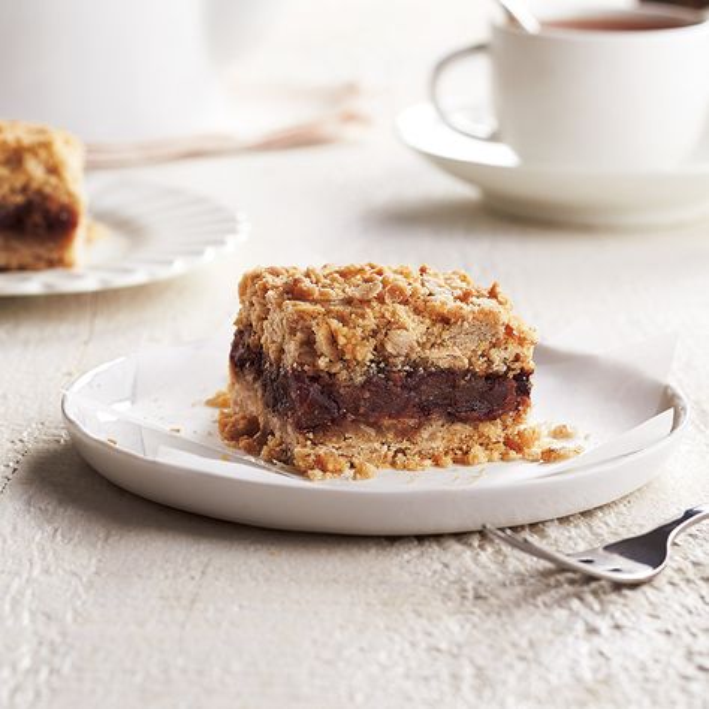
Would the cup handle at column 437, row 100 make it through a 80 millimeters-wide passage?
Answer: yes
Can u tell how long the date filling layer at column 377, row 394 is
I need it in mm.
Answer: 80
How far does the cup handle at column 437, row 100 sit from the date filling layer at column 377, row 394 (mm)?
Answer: 320
